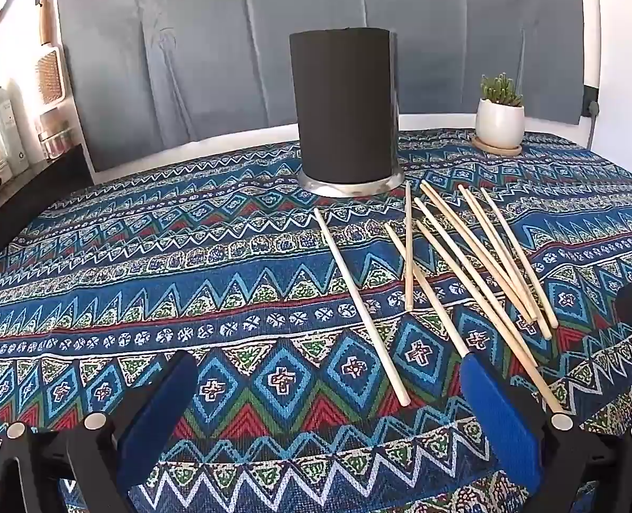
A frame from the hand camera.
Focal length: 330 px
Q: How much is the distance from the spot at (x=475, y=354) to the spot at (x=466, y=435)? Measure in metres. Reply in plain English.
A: The vector from the spot at (x=475, y=354) to the spot at (x=466, y=435) has a length of 0.050 meters.
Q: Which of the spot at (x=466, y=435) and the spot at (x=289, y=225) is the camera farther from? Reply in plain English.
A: As for the spot at (x=466, y=435) and the spot at (x=289, y=225), the farther away is the spot at (x=289, y=225).
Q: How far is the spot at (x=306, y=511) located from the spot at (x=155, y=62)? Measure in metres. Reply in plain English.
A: The 3D distance between the spot at (x=306, y=511) and the spot at (x=155, y=62) comes to 0.649 meters.
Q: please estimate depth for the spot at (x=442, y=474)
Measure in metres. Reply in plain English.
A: The spot at (x=442, y=474) sits 0.106 meters from the camera.
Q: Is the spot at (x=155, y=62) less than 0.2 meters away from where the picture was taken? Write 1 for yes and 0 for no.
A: 0
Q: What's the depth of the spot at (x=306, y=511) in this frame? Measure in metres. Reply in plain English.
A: The spot at (x=306, y=511) is at a depth of 0.100 meters.
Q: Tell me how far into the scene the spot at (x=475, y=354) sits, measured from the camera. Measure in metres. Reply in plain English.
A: Measured from the camera, the spot at (x=475, y=354) is 0.100 meters away.
